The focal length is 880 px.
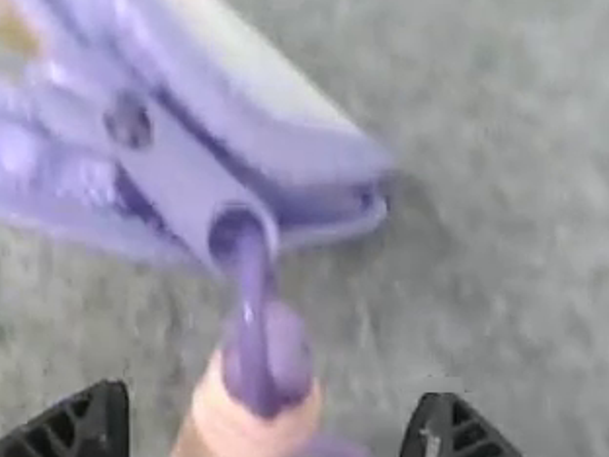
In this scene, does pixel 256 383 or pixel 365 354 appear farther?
pixel 365 354

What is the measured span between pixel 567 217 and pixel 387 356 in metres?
0.065

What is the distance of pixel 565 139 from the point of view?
0.877 feet

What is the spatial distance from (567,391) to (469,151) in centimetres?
7.6

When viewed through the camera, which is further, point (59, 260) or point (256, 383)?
point (59, 260)

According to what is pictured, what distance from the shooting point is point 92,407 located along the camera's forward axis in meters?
0.123

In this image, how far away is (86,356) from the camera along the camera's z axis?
0.238m

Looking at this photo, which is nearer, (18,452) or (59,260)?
(18,452)

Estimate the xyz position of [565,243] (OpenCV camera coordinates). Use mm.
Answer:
(70, 4, 250)

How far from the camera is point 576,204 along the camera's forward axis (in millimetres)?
256

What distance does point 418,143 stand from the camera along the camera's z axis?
270mm

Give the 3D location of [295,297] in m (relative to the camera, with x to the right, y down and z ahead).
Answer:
(-0.002, 0.019, 0.245)

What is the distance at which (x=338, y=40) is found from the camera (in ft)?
0.963

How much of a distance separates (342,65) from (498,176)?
0.063m

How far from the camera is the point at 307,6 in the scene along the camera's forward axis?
0.302 m

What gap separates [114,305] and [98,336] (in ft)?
0.034

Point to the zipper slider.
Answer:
(145,141)

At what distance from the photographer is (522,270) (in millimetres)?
246
